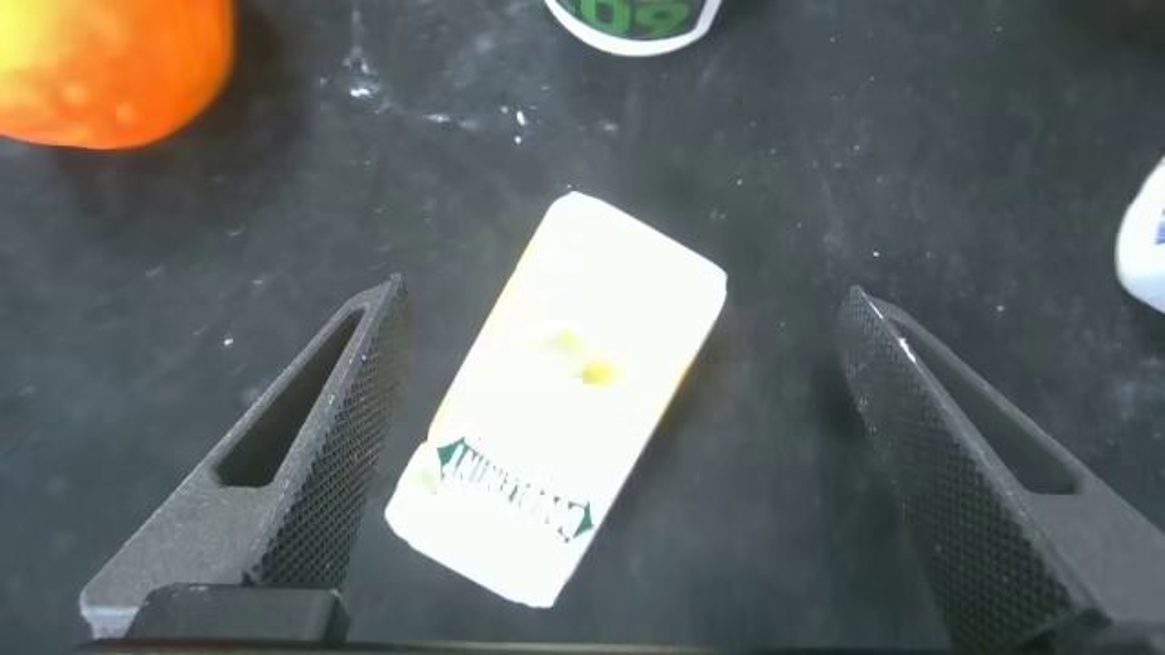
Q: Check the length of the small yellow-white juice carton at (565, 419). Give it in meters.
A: Roughly 0.080 m at its longest.
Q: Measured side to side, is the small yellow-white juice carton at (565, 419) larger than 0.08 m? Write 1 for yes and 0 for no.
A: 0
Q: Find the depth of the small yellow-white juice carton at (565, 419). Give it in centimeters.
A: Somewhere near 12.0 cm.
